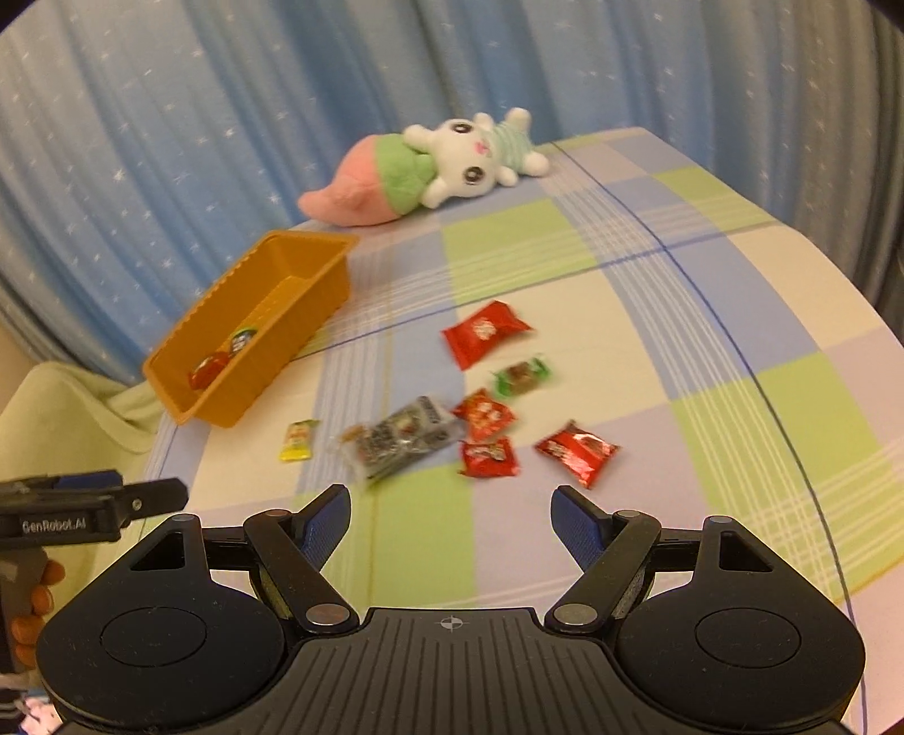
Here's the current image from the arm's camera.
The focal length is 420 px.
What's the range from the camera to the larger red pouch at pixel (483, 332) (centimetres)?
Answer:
34.2 cm
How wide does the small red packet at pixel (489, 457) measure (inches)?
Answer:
0.9 in
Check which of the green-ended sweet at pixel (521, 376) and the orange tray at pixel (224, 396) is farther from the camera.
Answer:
The orange tray
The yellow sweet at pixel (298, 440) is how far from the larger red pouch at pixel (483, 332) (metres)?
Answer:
0.181 m
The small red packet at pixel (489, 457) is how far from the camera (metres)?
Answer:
0.270 m
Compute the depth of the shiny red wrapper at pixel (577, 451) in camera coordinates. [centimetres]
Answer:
25.3 cm
